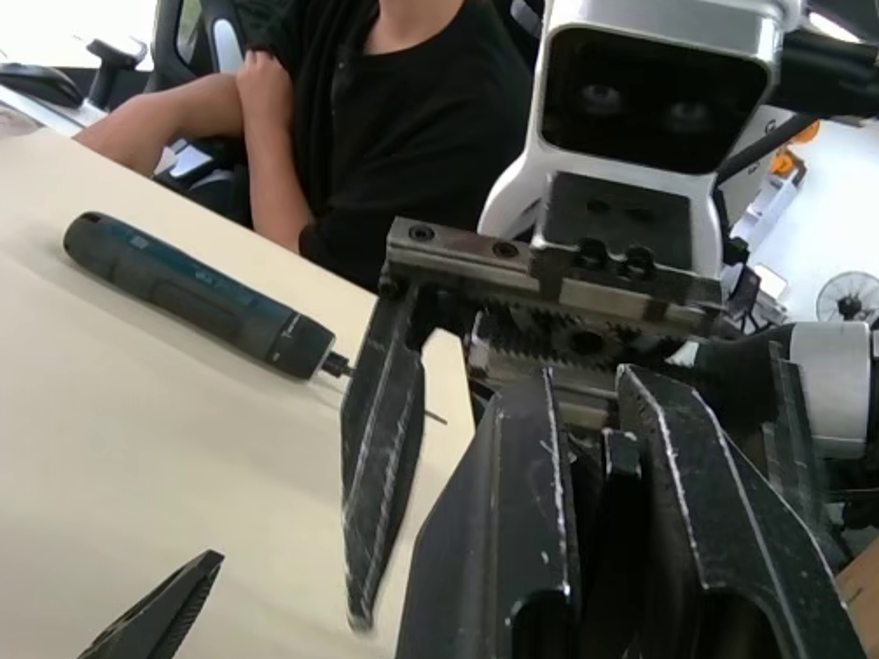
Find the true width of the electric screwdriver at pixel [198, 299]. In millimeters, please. 39
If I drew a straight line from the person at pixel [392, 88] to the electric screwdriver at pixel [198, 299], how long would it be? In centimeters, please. 51.6
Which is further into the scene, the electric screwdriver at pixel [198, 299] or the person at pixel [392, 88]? person
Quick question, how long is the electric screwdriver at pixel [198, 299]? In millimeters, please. 176
